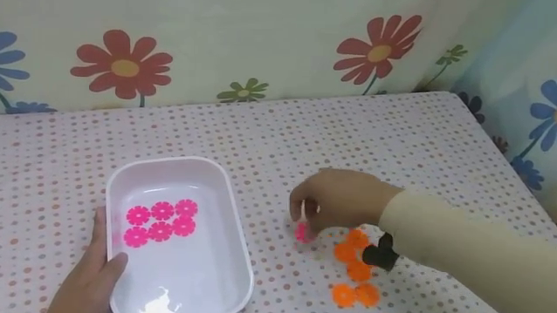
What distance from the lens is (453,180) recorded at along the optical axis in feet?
2.396

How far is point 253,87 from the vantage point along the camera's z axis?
29.16 inches

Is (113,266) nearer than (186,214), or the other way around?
(113,266)

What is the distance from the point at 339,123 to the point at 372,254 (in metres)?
0.346

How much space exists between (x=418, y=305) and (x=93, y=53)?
0.599 m

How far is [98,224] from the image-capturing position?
49.9 centimetres

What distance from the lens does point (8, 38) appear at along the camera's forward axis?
52.1cm

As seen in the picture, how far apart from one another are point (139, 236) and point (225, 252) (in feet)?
0.395

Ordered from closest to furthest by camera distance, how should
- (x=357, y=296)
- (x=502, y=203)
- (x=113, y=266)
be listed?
(x=113, y=266), (x=357, y=296), (x=502, y=203)

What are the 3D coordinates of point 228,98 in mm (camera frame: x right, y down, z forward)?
(-92, -117, 748)

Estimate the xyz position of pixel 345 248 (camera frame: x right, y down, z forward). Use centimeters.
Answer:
(9.6, 14.7, 61.0)

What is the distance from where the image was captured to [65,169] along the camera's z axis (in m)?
0.613

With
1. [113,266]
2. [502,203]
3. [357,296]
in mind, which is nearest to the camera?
[113,266]

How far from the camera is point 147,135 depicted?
0.680m

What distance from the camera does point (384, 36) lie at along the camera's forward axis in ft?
2.283

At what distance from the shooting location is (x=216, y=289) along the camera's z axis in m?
0.531

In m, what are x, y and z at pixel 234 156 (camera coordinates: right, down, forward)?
(-0.074, 0.000, 0.685)

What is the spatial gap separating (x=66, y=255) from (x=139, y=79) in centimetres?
31.4

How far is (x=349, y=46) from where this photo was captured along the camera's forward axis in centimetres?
70.0

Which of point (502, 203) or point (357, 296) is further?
point (502, 203)

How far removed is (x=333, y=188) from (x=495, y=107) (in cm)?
55.2

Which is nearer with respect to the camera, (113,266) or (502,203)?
(113,266)

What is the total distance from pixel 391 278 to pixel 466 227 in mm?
235
